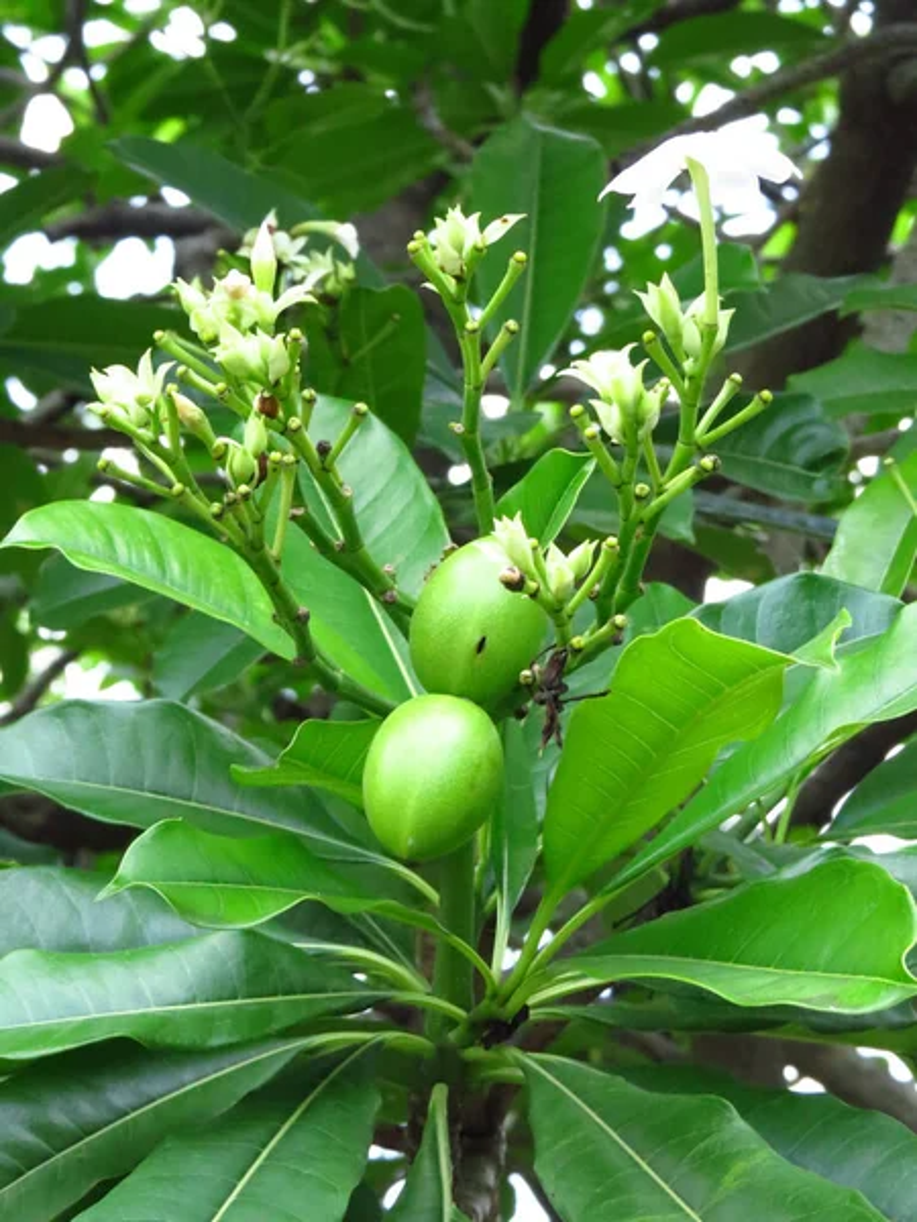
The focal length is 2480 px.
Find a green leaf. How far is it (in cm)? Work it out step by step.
Pixel: (661, 1157)
Edges: (530, 1117), (877, 1218)
Span in the image = √((877 - 530)² + (1218 - 1117)²) = 361 px
Real span ≈ 14.6 cm
Depth = focal length · real span / span in the image = 2480 · 14.6 / 361 = 100.3 cm
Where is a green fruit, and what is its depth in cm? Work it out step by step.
Pixel: (433, 776)
Edges: (402, 856), (461, 701)
Span in the image = √((461 - 402)² + (856 - 701)²) = 166 px
Real span ≈ 6.3 cm
Depth = focal length · real span / span in the image = 2480 · 6.3 / 166 = 94.1 cm
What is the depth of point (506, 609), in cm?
97.2
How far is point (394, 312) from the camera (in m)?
1.46
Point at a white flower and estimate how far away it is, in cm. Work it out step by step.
Pixel: (720, 163)
Edges: (608, 184), (787, 157)
Span in the image = √((787 - 608)² + (184 - 157)²) = 181 px
Real span ≈ 7.2 cm
Depth = focal length · real span / span in the image = 2480 · 7.2 / 181 = 98.7 cm
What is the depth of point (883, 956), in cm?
90.1
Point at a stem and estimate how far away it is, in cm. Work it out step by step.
Pixel: (459, 927)
Edges: (441, 1035), (469, 840)
Span in the image = √((469 - 441)² + (1035 - 840)²) = 197 px
Real span ≈ 8.7 cm
Depth = focal length · real span / span in the image = 2480 · 8.7 / 197 = 109.5 cm
